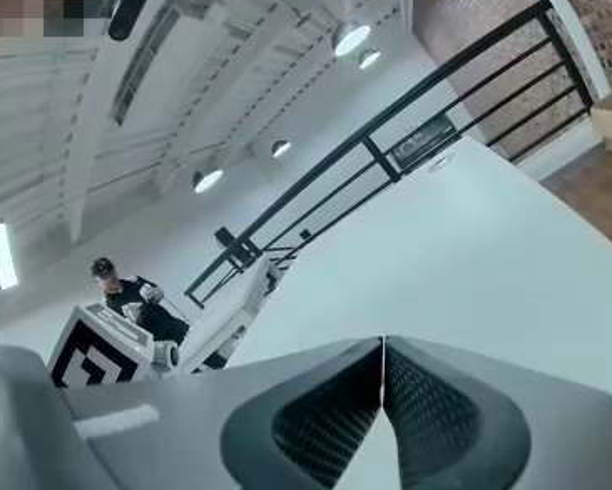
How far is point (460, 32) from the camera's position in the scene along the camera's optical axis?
6.830 feet

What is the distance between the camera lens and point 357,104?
4817 mm

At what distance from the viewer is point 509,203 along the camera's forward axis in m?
0.19

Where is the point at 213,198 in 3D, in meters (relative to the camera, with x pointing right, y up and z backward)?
(-1.972, 0.939, -5.421)

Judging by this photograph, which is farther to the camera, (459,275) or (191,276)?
(191,276)

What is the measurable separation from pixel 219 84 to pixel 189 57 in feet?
3.95

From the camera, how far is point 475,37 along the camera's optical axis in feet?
6.00

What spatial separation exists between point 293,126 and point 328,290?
228.17 inches

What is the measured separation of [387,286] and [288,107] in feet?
19.52

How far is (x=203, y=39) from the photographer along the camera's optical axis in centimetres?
192.4

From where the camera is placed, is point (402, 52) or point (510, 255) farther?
point (402, 52)

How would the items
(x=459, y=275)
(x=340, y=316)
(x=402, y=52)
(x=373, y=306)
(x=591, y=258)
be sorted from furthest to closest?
1. (x=402, y=52)
2. (x=340, y=316)
3. (x=373, y=306)
4. (x=459, y=275)
5. (x=591, y=258)

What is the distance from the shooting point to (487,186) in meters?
0.25

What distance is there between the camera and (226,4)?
5.516 ft

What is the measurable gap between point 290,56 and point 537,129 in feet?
13.25

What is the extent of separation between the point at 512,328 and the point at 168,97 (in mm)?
3233

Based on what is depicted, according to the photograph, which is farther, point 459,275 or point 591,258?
point 459,275

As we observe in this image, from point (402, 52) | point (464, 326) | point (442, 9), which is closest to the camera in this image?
point (464, 326)

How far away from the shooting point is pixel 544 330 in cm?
9.5

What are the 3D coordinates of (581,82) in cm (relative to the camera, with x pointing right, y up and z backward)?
(150.8, 93.5, -69.3)

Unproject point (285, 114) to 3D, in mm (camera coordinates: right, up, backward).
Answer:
(-593, 2900, -5423)

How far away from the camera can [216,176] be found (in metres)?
3.92

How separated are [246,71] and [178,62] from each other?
3.943 ft
